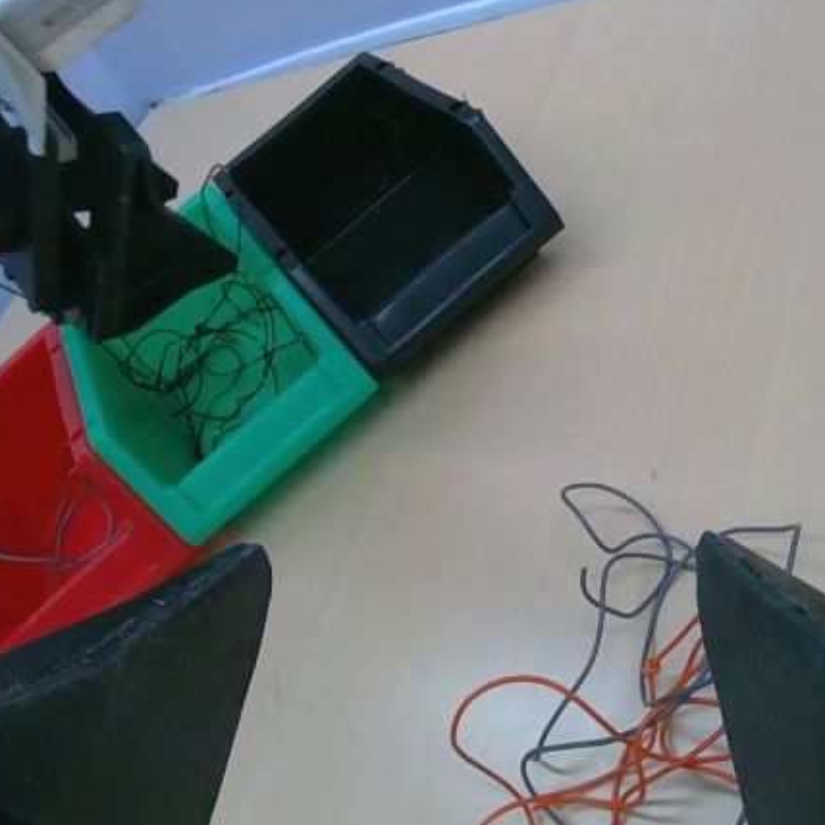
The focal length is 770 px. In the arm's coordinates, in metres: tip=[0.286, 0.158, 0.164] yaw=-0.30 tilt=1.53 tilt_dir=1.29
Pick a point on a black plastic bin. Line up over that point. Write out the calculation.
Black plastic bin: at (384, 193)
Spot straight below the gripper: (676, 752)
Error right in the image ≈ -0.132 m
Error up in the image ≈ 0.363 m
Image right, in the arm's axes = (cos(yaw), sin(yaw)) = (cos(-0.30), sin(-0.30)) = (0.955, -0.296)
Image up, in the arm's axes = (-sin(yaw), cos(yaw)) = (0.296, 0.955)
Move = error right * image right + error up * image up = -0.132 * (0.955, -0.296) + 0.363 * (0.296, 0.955) = (-0.019, 0.386) m
New position = tip + move = (0.286, 0.158) + (-0.019, 0.386) = (0.267, 0.544) m
Distance to move = sqrt((-0.019)^2 + 0.386^2) = 0.386 m
Lined up before the move (within 0.02 m)? 0.386 >= 0.02, so no
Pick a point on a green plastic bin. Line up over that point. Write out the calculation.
Green plastic bin: at (320, 384)
Spot straight below the gripper: (676, 752)
Error right in the image ≈ -0.134 m
Error up in the image ≈ 0.176 m
Image right, in the arm's axes = (cos(yaw), sin(yaw)) = (cos(-0.30), sin(-0.30)) = (0.955, -0.296)
Image up, in the arm's axes = (-sin(yaw), cos(yaw)) = (0.296, 0.955)
Move = error right * image right + error up * image up = -0.134 * (0.955, -0.296) + 0.176 * (0.296, 0.955) = (-0.076, 0.208) m
New position = tip + move = (0.286, 0.158) + (-0.076, 0.208) = (0.210, 0.366) m
Distance to move = sqrt((-0.076)^2 + 0.208^2) = 0.221 m
Lined up before the move (within 0.02 m)? 0.221 >= 0.02, so no
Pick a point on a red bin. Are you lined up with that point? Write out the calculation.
Red bin: at (26, 538)
Spot straight below the gripper: (676, 752)
Error right in the image ≈ -0.372 m
Error up in the image ≈ 0.168 m
Image right, in the arm's axes = (cos(yaw), sin(yaw)) = (cos(-0.30), sin(-0.30)) = (0.955, -0.296)
Image up, in the arm's axes = (-sin(yaw), cos(yaw)) = (0.296, 0.955)
Move = error right * image right + error up * image up = -0.372 * (0.955, -0.296) + 0.168 * (0.296, 0.955) = (-0.306, 0.271) m
New position = tip + move = (0.286, 0.158) + (-0.306, 0.271) = (-0.020, 0.429) m
Distance to move = sqrt((-0.306)^2 + 0.271^2) = 0.409 m
Lined up (within 0.02 m)? 0.409 >= 0.02, so no
